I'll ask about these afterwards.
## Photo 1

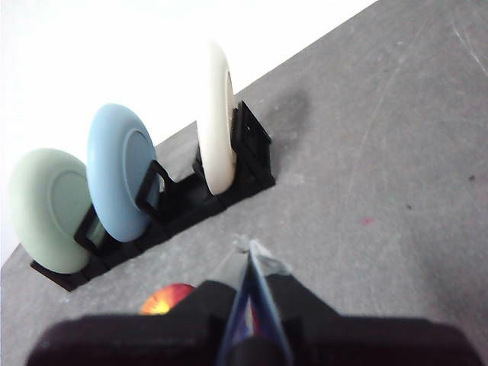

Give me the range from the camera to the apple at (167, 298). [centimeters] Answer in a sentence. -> The camera is separated from the apple at (167, 298) by 30.0 centimetres.
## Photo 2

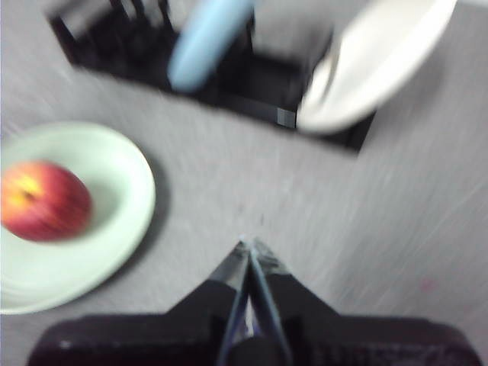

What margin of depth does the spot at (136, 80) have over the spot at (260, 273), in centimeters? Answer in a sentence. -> The spot at (136, 80) sits deeper in the scene than the spot at (260, 273), by 33.9 centimetres.
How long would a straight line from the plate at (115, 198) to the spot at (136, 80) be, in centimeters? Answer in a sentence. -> A straight line from the plate at (115, 198) to the spot at (136, 80) would be 16.8 centimetres long.
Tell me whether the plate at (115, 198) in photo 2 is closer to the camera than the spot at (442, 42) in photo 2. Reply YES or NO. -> YES
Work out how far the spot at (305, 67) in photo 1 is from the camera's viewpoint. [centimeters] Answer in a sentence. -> Measured from the camera, the spot at (305, 67) in photo 1 is 64.1 centimetres away.
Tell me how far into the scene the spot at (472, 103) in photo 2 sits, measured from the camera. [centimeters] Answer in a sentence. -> The spot at (472, 103) in photo 2 lies at roughly 42.5 centimetres from the camera.
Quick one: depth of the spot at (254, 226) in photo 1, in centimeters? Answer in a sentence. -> From the lens, the spot at (254, 226) in photo 1 is about 40.2 centimetres away.
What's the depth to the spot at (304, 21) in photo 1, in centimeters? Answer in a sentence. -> Looking through the camera, the spot at (304, 21) in photo 1 is about 68.8 centimetres away.
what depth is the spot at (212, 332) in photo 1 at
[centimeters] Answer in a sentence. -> Along the camera's viewing axis, the spot at (212, 332) in photo 1 is 6.2 centimetres out.
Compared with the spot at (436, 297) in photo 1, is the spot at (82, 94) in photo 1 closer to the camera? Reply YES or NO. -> NO
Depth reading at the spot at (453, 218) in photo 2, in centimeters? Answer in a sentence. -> Relative to the camera, the spot at (453, 218) in photo 2 sits at a depth of 34.2 centimetres.
